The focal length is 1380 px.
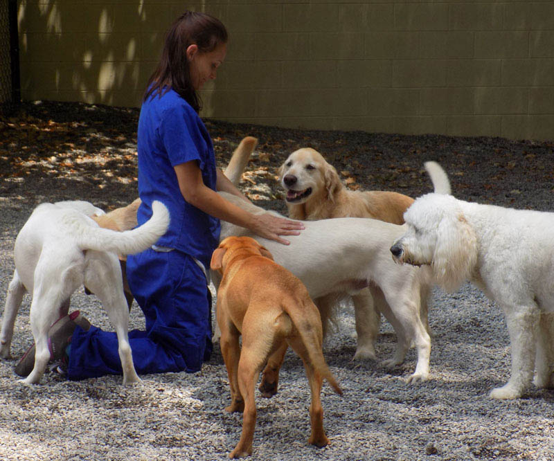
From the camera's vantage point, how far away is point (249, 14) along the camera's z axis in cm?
2420

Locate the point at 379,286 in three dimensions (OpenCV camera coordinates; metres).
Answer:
(0.63, 0.35, 8.48)

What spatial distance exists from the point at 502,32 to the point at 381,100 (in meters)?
2.46

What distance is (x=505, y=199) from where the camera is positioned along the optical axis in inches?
768

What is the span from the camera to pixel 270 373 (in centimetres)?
677

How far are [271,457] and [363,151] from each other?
17774 mm

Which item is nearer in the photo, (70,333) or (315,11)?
(70,333)

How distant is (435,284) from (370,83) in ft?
54.3

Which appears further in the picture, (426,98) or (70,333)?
(426,98)

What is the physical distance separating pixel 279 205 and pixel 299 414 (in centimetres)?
1213

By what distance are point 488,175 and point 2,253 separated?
10231 millimetres

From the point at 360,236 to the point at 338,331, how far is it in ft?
5.30

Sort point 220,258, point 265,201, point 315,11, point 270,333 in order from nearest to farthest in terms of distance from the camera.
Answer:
point 270,333
point 220,258
point 265,201
point 315,11

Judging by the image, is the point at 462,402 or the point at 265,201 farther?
the point at 265,201

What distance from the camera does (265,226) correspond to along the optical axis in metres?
8.28

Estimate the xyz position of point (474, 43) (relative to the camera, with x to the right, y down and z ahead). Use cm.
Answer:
(352, -335, 2469)

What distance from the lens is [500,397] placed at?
7.11 metres

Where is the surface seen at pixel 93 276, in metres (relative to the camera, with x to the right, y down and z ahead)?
(-0.96, 0.24, 7.19)

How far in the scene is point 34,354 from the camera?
24.7ft

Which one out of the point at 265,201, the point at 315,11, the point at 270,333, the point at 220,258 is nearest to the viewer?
the point at 270,333

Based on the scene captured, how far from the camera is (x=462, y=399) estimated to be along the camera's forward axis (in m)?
7.18

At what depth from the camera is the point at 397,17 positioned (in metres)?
24.5

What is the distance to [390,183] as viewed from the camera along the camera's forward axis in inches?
827
